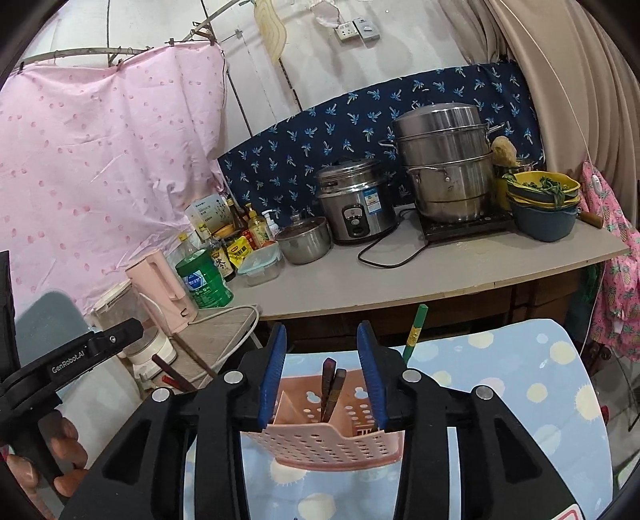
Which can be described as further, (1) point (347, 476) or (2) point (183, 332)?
(2) point (183, 332)

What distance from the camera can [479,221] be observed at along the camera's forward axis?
1.878 ft

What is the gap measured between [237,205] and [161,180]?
1.327 ft

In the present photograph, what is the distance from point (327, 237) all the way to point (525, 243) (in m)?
0.618

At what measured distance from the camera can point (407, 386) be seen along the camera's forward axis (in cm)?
7.1

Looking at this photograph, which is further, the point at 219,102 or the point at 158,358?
the point at 219,102

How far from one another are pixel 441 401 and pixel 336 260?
712 mm

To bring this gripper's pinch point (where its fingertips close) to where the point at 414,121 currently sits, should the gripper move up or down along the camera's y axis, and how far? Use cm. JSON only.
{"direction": "up", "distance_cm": 40.6}

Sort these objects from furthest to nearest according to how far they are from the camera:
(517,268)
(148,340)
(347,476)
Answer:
1. (148,340)
2. (517,268)
3. (347,476)

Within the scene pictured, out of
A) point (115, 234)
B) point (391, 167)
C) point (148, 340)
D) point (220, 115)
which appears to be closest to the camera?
point (148, 340)

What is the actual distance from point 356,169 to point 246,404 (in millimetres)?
736

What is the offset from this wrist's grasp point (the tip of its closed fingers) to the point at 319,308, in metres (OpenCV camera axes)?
(-0.006, 0.054, 0.437)

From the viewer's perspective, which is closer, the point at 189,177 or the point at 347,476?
the point at 347,476

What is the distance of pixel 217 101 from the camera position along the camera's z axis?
3.056 feet

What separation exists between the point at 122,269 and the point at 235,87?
0.995m

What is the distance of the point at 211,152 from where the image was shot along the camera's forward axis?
1.004m

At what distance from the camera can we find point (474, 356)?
12.94 inches

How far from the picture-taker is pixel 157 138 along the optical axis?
2.412 ft

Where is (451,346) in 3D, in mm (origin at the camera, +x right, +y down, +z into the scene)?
(222, 134, 370)

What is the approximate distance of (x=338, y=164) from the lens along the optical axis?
2.549 ft

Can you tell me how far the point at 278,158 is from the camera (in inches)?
39.43

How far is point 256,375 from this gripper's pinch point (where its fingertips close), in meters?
0.054

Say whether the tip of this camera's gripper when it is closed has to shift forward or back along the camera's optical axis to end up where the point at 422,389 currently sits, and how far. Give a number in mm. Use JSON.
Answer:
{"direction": "back", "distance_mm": 61}

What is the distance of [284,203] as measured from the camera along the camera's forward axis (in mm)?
1146

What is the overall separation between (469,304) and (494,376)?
0.985 ft

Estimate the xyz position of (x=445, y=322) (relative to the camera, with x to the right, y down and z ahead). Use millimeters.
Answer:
(323, 140, 584)

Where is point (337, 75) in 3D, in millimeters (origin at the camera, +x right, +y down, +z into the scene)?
(69, -839, 835)
